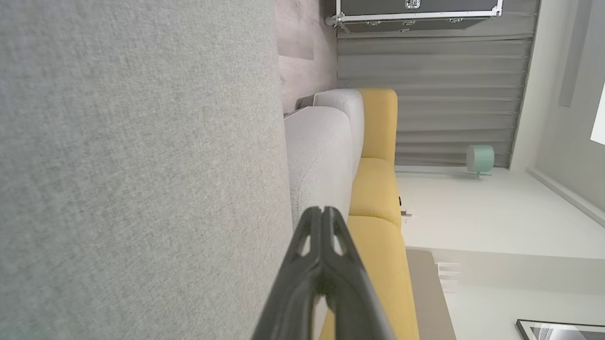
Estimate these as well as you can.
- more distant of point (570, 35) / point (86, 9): Point (570, 35)
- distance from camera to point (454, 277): 192 cm
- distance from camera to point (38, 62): 10 cm
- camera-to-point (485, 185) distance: 295 cm
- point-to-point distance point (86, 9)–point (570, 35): 407 cm
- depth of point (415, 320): 105 cm
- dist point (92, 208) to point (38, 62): 5 cm
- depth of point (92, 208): 12 cm
